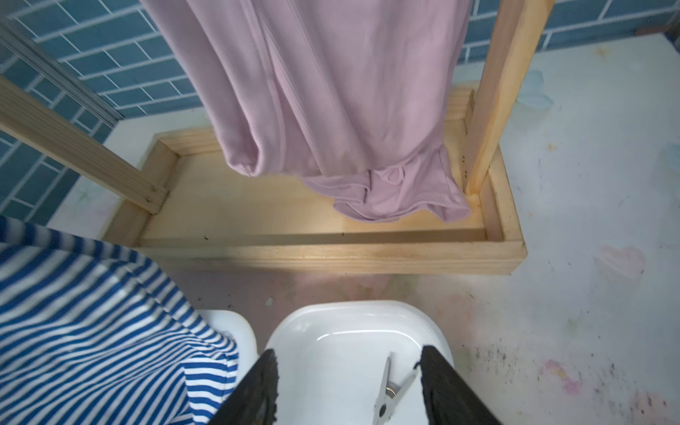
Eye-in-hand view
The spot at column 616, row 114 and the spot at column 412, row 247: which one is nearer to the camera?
the spot at column 412, row 247
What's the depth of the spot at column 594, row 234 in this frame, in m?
0.260 metres
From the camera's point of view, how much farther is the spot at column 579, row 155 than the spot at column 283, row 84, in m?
0.164 metres
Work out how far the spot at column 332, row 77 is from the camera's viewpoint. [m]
0.155 metres
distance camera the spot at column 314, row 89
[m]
0.150 metres
